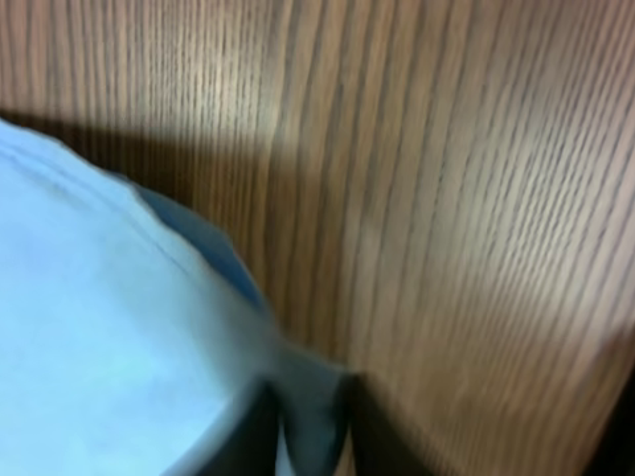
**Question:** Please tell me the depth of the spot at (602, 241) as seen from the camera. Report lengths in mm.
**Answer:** approx. 198 mm

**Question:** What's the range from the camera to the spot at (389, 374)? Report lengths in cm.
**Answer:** approx. 22.7 cm

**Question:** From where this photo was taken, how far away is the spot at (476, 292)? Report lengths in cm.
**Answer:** approx. 20.8 cm

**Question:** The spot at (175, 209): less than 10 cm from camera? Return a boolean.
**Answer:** false

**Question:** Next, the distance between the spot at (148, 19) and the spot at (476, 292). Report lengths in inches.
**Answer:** approx. 7.4 in

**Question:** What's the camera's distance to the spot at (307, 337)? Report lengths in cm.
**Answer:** approx. 22.0 cm

